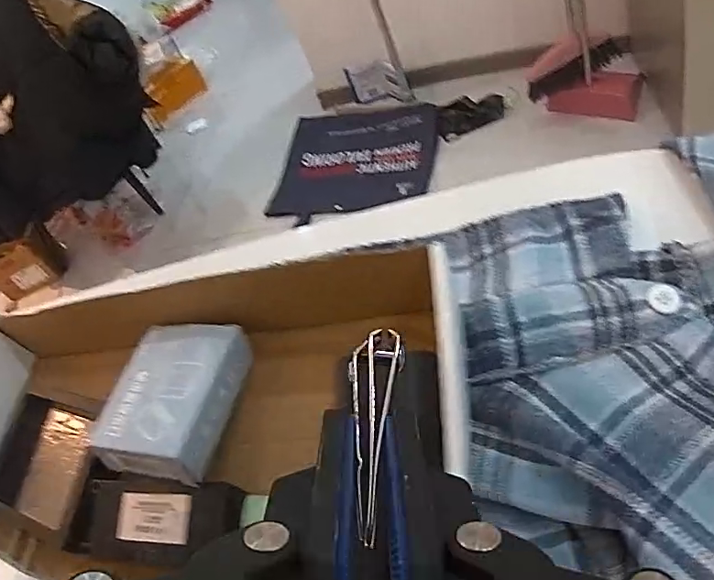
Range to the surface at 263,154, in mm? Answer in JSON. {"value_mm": 1659}
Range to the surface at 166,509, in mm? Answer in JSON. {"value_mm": 187}
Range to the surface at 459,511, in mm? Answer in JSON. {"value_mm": 89}
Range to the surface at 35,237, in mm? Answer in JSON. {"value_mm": 1523}
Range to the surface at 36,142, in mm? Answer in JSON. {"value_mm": 1159}
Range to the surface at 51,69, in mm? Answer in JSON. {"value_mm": 1095}
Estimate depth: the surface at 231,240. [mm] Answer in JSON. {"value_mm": 1462}
